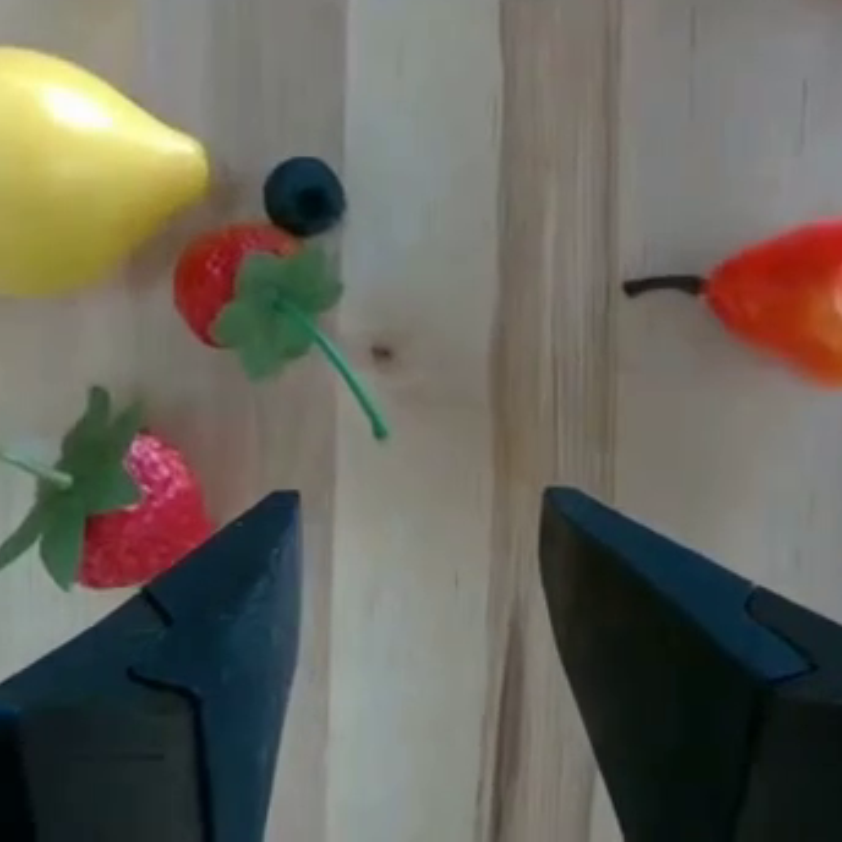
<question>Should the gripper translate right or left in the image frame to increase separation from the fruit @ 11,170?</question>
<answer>Right.</answer>
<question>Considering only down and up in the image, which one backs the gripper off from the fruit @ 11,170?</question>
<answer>Down.</answer>
